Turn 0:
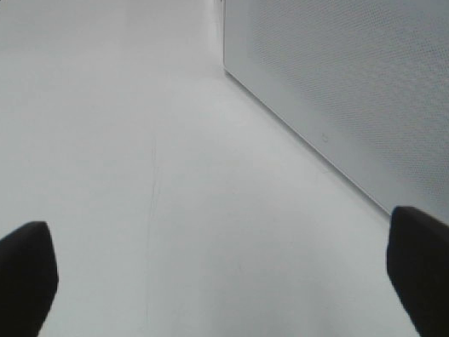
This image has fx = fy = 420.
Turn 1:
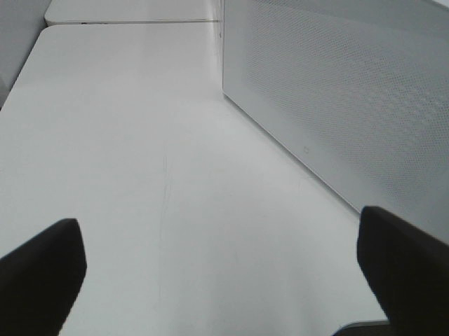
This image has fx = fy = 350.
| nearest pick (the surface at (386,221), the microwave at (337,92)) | the surface at (386,221) |
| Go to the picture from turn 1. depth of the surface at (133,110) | 54.1 cm |
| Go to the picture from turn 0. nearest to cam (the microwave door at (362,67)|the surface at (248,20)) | the microwave door at (362,67) |
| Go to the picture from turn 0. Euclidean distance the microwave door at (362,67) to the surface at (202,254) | 22.1 cm |
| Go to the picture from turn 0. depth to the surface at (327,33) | 37.1 cm |
